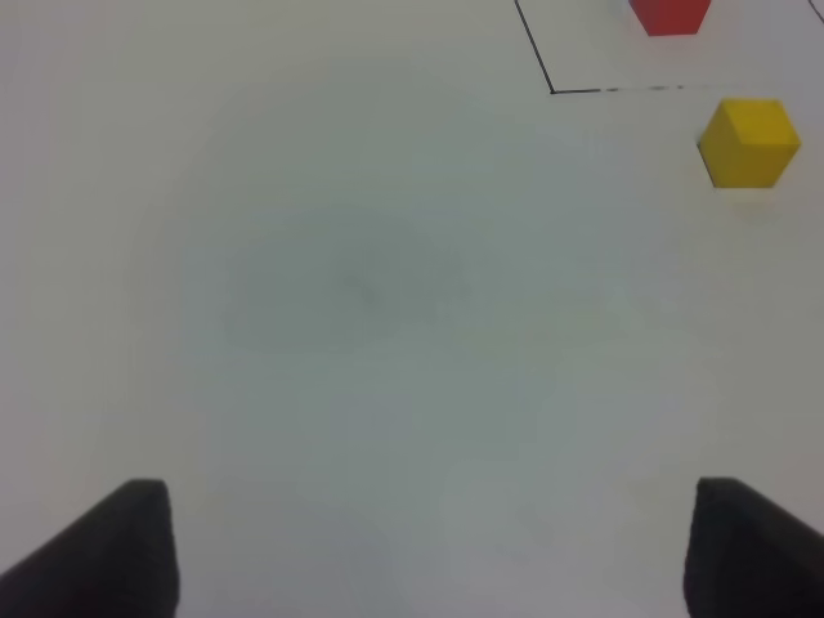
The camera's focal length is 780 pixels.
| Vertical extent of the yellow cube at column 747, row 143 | 4 cm. |
